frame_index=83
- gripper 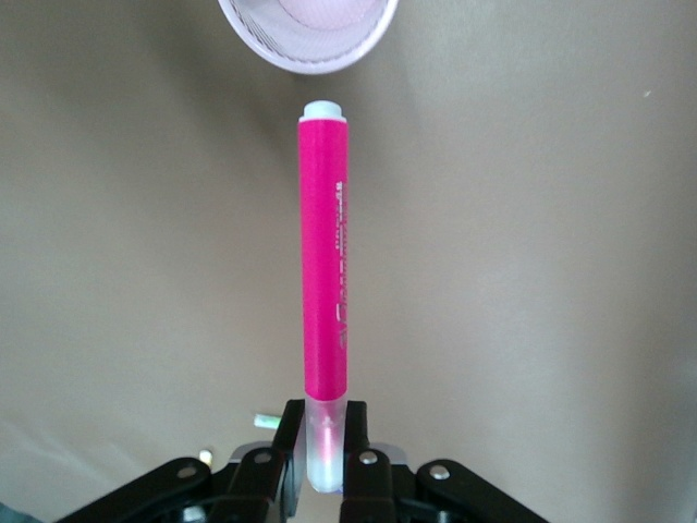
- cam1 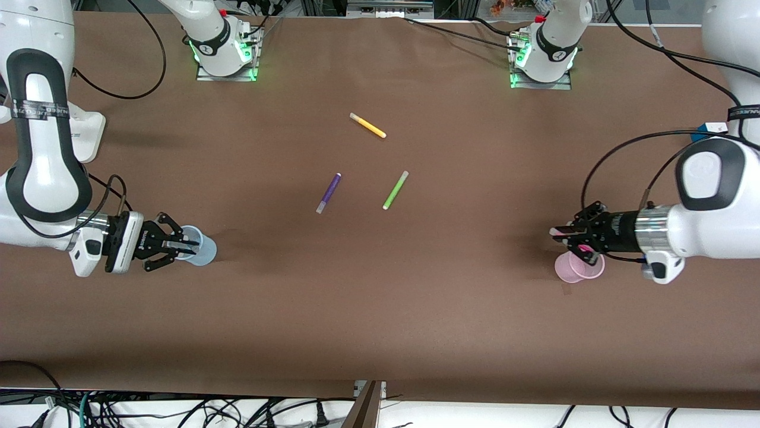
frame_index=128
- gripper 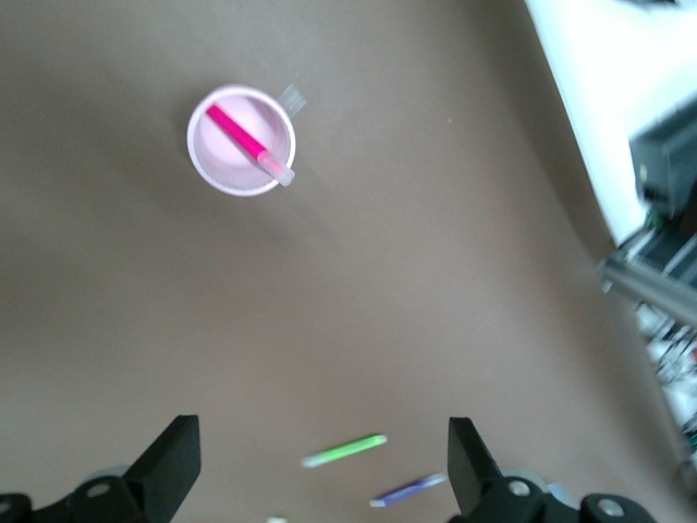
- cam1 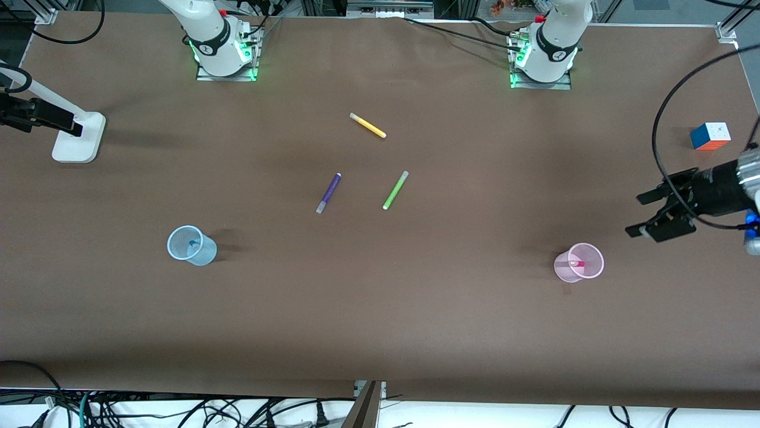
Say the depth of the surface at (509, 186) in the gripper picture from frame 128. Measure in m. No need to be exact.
0.56
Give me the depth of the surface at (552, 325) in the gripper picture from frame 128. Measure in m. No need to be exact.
0.70
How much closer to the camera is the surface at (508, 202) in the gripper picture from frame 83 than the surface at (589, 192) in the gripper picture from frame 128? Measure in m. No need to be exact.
0.24
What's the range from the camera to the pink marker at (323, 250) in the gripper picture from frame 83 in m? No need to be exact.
0.13
